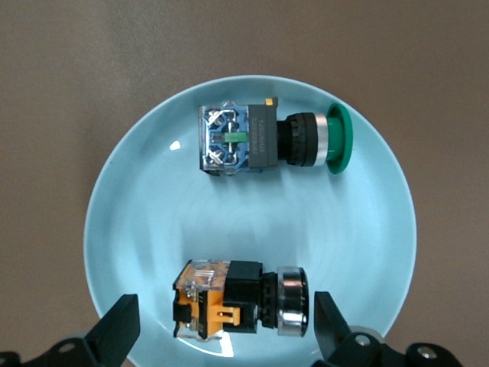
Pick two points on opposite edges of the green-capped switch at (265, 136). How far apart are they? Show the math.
Physical size: about 7.8 cm
Edges: (199, 137), (352, 135)
Size in pixels = sqrt((352 - 199)^2 + (137 - 135)^2) = 153 px
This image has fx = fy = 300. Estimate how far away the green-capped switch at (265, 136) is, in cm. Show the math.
Depth = focal length * physical size / size in pixels = 300 * 7.8 / 153 = 15.3 cm
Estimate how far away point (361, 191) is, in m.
0.182
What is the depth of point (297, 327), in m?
0.146
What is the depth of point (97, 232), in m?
0.158
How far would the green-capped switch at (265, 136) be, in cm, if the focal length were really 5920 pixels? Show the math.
Depth = focal length * physical size / size in pixels = 5920 * 7.8 / 153 = 301.8 cm
